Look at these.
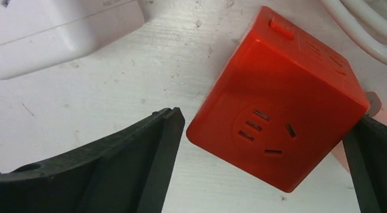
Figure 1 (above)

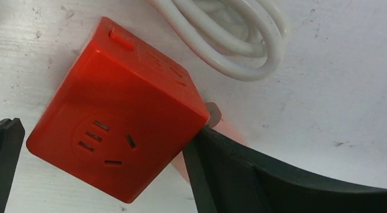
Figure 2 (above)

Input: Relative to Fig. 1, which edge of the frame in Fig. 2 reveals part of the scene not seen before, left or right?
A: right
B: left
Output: A
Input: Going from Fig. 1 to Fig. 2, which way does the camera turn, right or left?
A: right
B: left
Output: A
